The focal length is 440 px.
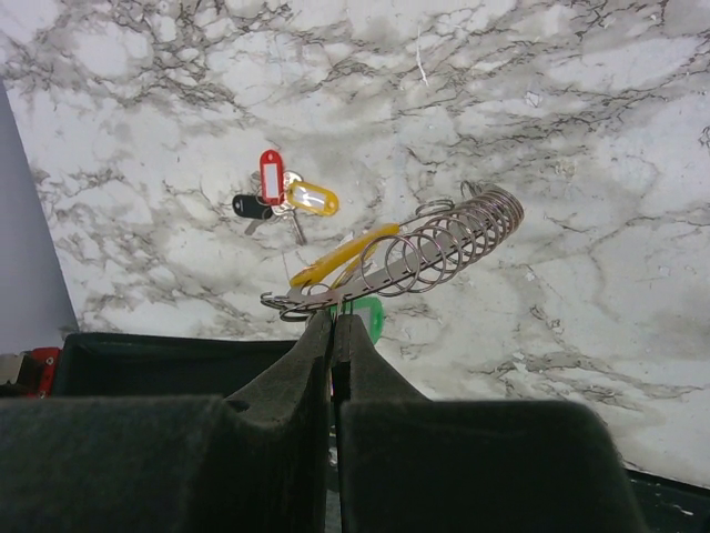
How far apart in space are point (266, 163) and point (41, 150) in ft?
1.149

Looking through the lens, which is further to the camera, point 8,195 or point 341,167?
point 8,195

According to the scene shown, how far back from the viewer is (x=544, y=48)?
270mm

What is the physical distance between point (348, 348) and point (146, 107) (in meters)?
0.427

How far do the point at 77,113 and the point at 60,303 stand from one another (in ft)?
1.043

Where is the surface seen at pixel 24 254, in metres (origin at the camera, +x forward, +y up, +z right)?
(0.606, 0.019, -0.467)

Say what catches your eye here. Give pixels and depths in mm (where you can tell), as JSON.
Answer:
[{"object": "keys", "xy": [279, 194], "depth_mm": 389}, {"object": "keyring", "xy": [444, 250]}, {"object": "bench", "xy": [576, 168], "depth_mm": 284}, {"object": "desk", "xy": [576, 133], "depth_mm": 278}]

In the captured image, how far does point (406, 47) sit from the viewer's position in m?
0.307

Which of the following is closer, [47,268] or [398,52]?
[398,52]

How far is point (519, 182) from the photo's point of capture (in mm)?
303

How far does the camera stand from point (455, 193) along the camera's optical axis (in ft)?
1.069

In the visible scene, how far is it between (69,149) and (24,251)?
19.5 cm

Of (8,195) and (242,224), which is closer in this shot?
(242,224)

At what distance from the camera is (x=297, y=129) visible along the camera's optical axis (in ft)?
1.204

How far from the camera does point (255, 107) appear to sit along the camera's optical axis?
378 millimetres

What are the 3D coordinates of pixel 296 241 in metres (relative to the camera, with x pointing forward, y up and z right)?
(0.406, 0.025, -0.056)

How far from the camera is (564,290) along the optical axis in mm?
313

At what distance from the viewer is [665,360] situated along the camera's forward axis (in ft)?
0.979
